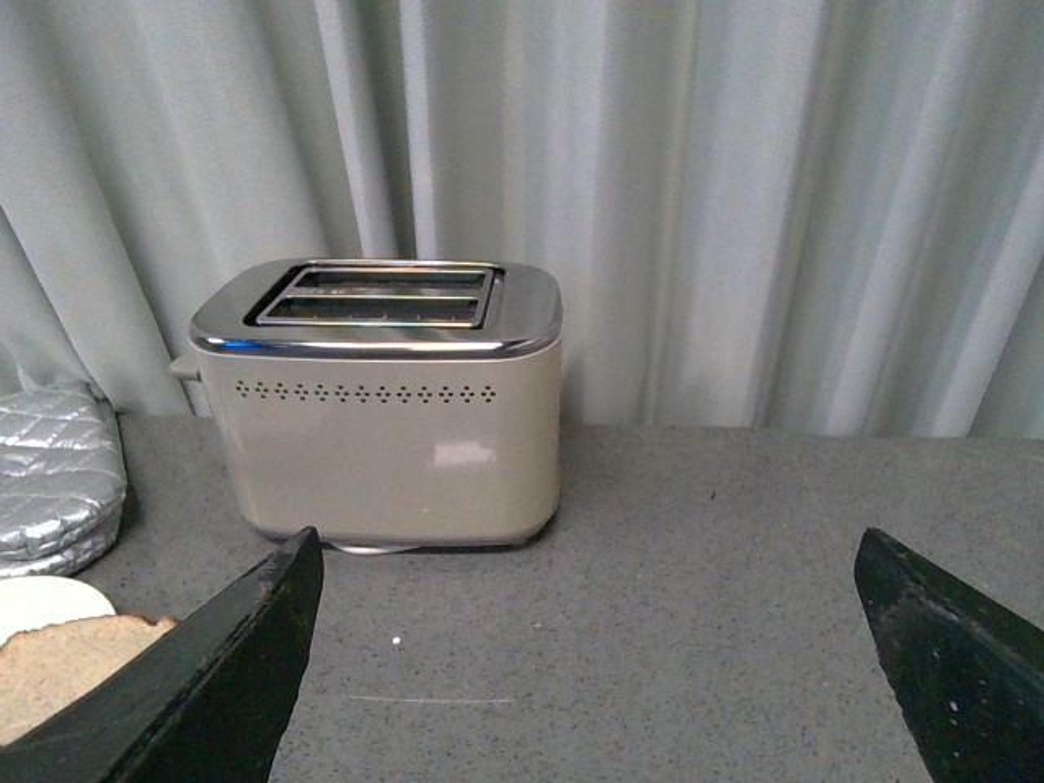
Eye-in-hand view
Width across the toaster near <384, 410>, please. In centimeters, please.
23.5
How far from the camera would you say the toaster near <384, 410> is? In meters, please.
0.422
